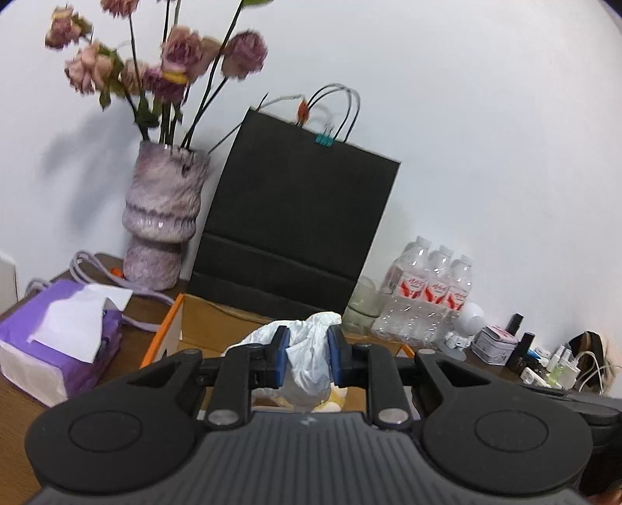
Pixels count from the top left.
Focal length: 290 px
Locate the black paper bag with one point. [296, 233]
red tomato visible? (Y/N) N
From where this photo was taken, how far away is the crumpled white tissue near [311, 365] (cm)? 12.6
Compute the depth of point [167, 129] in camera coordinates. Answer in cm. 35.6
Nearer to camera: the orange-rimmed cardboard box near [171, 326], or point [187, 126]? orange-rimmed cardboard box near [171, 326]
